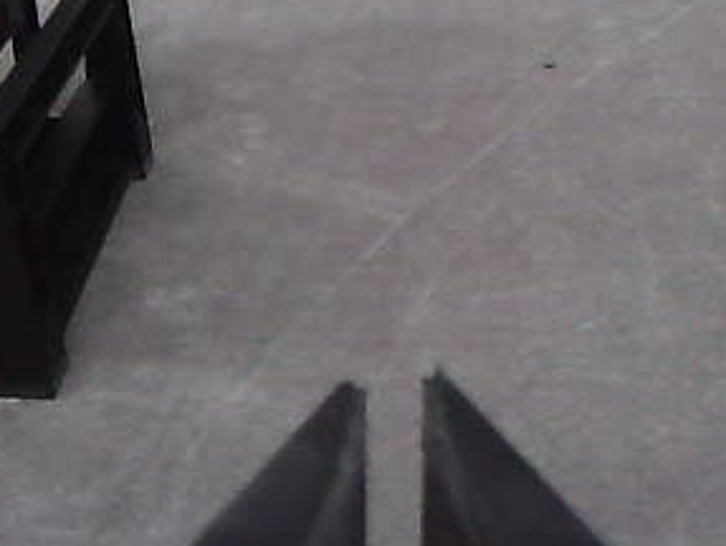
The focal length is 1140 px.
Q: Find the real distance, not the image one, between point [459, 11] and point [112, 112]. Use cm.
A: 18.6 cm
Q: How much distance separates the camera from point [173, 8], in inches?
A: 19.8 in
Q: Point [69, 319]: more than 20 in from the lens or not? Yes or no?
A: no
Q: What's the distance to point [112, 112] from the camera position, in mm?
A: 367 mm
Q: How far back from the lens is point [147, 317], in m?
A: 0.333 m
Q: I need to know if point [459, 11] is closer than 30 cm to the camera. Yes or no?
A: no
